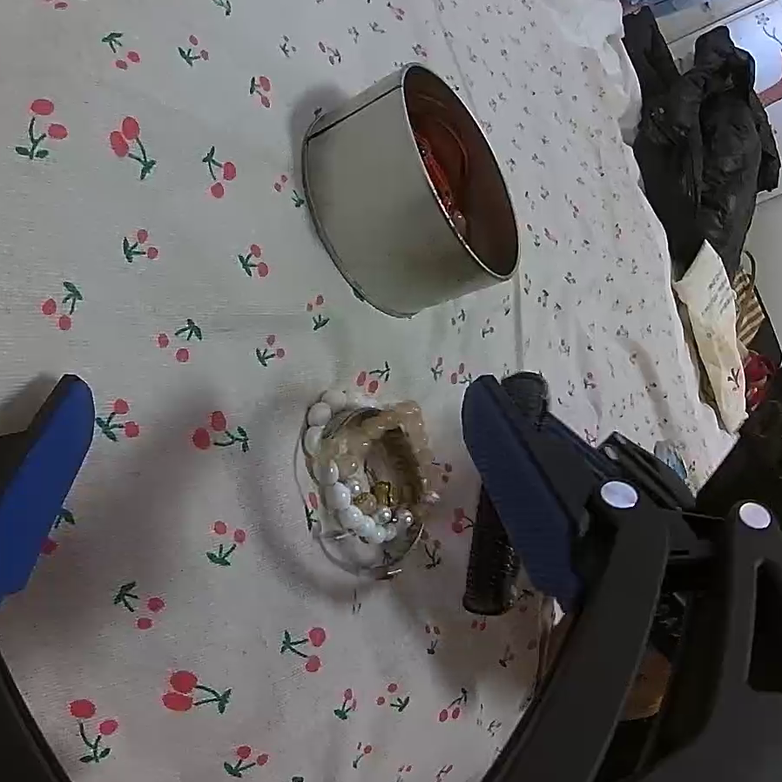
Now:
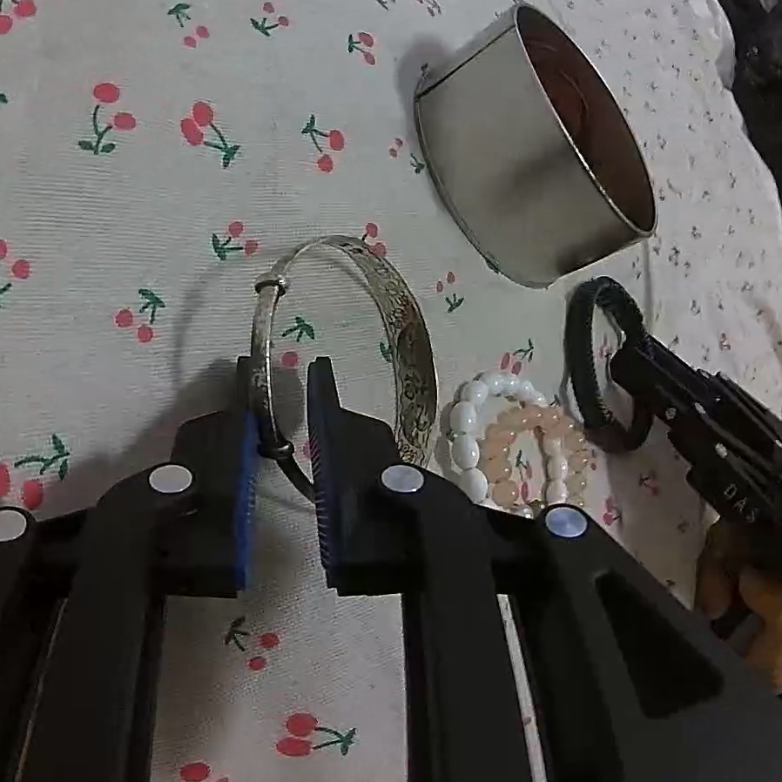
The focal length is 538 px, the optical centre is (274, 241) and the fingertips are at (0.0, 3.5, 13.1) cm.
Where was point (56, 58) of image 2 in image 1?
[0, 76]
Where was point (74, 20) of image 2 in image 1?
[18, 44]
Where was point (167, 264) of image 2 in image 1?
[86, 262]
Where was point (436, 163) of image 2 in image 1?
[316, 199]
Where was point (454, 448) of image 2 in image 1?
[309, 451]
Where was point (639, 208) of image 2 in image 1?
[502, 255]
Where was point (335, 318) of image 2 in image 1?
[218, 324]
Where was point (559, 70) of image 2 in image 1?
[443, 124]
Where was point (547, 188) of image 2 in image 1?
[412, 231]
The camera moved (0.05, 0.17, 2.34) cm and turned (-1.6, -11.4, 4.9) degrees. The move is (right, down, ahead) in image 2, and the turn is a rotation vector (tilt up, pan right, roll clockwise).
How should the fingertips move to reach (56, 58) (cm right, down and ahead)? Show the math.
Match in image 1: (0, 76)
Lens distortion: too large to triangulate
Estimated depth ≈ 11.8 cm
Right of the camera ≈ -5.3 cm
Down from the camera ≈ -4.4 cm
From the fingertips = (right, down, depth) - fingertips = (-5.3, -4.4, 11.8) - (0.0, 3.5, 13.1) = (-5.3, -7.9, -1.3) cm
Between the fingers? no
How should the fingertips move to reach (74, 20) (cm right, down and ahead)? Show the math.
Match in image 1: (18, 44)
Lens distortion: too large to triangulate
Estimated depth ≈ 12.2 cm
Right of the camera ≈ -5.1 cm
Down from the camera ≈ -5.6 cm
From the fingertips = (right, down, depth) - fingertips = (-5.1, -5.6, 12.2) - (0.0, 3.5, 13.1) = (-5.1, -9.1, -0.9) cm
Between the fingers? no
